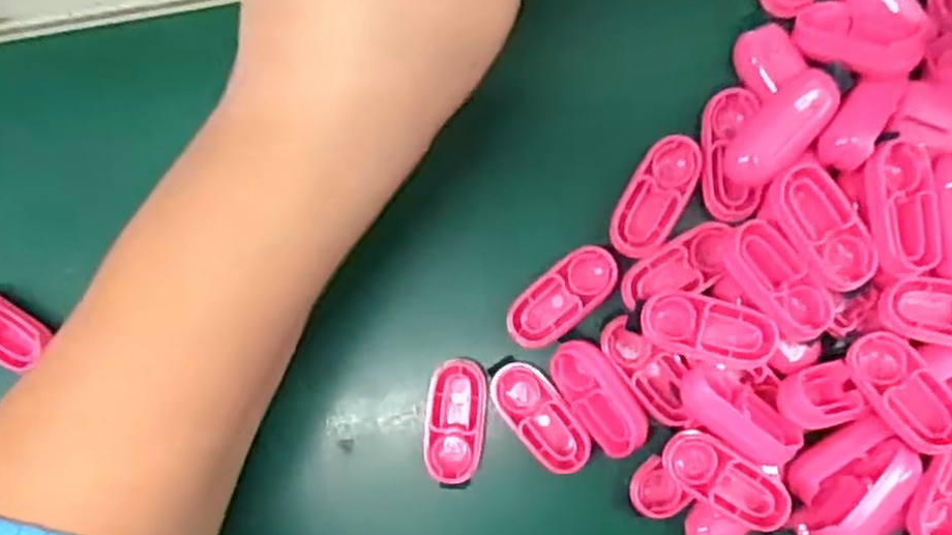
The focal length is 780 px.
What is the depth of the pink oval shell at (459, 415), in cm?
22.0
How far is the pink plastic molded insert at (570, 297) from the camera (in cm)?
21.5
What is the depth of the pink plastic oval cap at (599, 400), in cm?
21.1
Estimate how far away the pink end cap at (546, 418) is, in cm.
21.9
